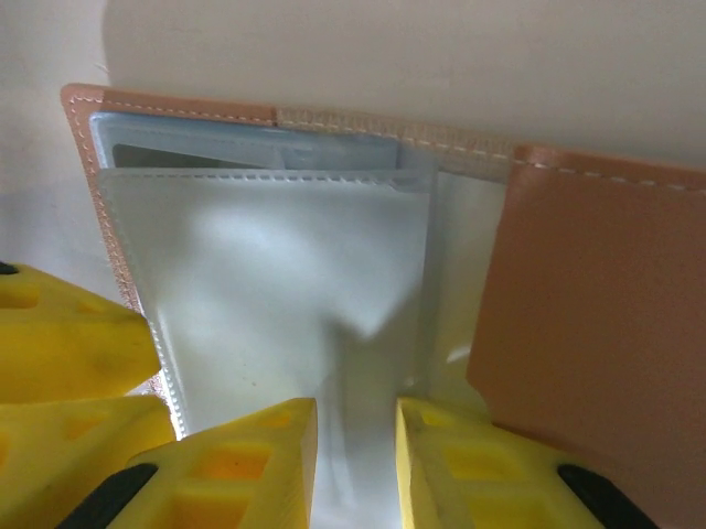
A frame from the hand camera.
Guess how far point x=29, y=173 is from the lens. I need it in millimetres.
135 millimetres or so.
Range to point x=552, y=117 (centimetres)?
About 6.0 centimetres from the camera.
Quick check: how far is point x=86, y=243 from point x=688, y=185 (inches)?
5.9 inches
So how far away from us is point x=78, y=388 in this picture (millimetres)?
97 millimetres or so.
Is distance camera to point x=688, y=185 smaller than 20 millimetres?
No
